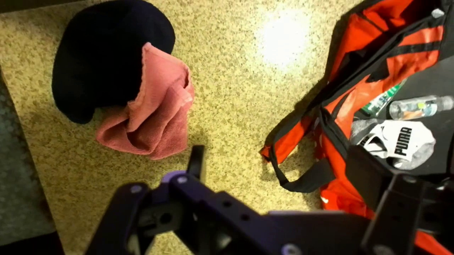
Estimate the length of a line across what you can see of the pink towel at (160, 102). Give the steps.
Physical span ≈ 16.4 cm
Edges: (133, 153), (183, 62)
Span in the image = √((183 − 133)² + (153 − 62)²) = 104 px
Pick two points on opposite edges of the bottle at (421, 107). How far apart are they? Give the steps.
Physical span ≈ 3.4 cm
Edges: (420, 97), (423, 116)
Span in the image = √((423 − 420)² + (116 − 97)²) = 19 px
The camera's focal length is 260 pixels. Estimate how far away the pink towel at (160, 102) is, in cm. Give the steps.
Depth = focal length × physical span / span in the image = 260 × 16.4 / 104 = 41.0 cm
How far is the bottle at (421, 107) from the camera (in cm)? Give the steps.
Depth = focal length × physical span / span in the image = 260 × 3.4 / 19 = 46.5 cm
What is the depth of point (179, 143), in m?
0.451
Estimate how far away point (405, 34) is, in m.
0.366
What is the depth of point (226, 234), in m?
0.083
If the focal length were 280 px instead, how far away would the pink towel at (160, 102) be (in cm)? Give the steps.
Depth = focal length × physical span / span in the image = 280 × 16.4 / 104 = 44.2 cm
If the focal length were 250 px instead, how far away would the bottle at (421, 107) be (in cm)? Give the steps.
Depth = focal length × physical span / span in the image = 250 × 3.4 / 19 = 44.7 cm
